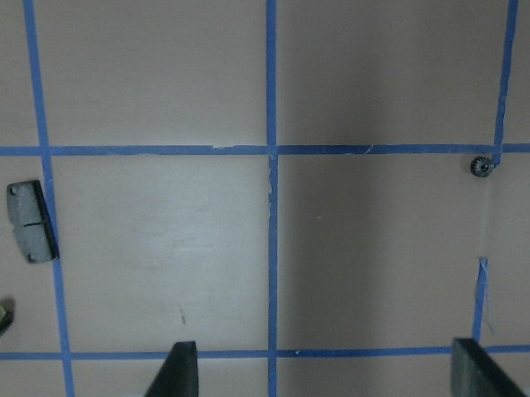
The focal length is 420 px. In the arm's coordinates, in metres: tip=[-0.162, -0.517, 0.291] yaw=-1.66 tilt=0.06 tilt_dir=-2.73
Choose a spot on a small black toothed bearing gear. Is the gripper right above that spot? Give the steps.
Small black toothed bearing gear: at (481, 165)
Going straight down, the gripper lands at: (294, 205)
Error right in the image: about 0.198 m
Error up in the image: about 0.041 m
Image right, in the arm's axes = (cos(yaw), sin(yaw)) = (cos(-1.66), sin(-1.66)) = (-0.089, -0.996)
Image up, in the arm's axes = (-sin(yaw), cos(yaw)) = (0.996, -0.089)
Move = error right * image right + error up * image up = 0.198 * (-0.089, -0.996) + 0.041 * (0.996, -0.089) = (0.023, -0.201) m
Goal = tip + move = (-0.162, -0.517) + (0.023, -0.201) = (-0.139, -0.718) m
Distance to move = sqrt(0.023^2 + (-0.201)^2) = 0.202 m
Lined up (within 0.02 m)? 0.202 >= 0.02, so no
